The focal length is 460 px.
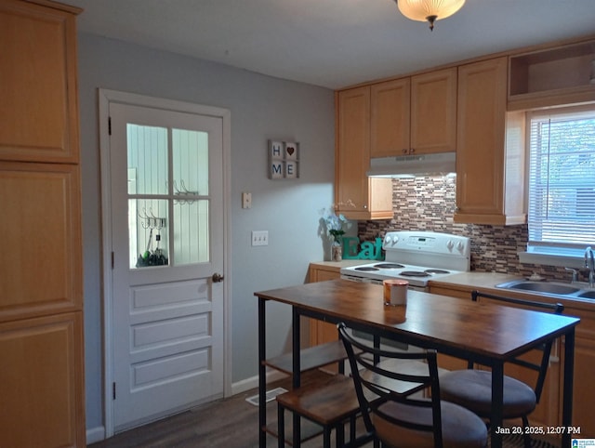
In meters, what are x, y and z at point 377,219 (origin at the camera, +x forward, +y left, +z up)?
(4.14, -0.72, 0.04)

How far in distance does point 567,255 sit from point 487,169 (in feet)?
2.45

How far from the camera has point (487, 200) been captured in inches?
123

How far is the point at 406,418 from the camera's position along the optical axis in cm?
173

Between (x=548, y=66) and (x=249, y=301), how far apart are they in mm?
2650

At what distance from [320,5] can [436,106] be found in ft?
4.69

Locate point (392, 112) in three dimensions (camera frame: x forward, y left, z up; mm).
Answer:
(3625, -748, 872)

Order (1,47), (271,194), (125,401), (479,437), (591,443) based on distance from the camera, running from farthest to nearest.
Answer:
(271,194) > (125,401) > (591,443) > (1,47) > (479,437)

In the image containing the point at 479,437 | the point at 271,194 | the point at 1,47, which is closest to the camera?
the point at 479,437

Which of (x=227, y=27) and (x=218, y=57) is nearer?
(x=227, y=27)

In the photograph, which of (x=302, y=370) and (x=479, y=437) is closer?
(x=479, y=437)

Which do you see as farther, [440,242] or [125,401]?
[440,242]

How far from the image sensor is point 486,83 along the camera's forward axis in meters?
3.08

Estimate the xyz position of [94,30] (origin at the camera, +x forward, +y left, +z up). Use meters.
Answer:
(2.62, 1.15, 1.10)

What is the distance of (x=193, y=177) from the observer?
3166 mm

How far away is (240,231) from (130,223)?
828 millimetres

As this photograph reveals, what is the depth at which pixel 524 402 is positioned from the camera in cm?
187

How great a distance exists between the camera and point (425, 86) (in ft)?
11.2

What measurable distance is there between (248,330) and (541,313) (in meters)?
2.12

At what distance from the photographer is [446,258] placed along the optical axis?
143 inches

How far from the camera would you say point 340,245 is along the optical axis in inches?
161

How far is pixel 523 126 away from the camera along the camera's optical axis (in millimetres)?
3152

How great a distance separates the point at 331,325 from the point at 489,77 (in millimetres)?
2131
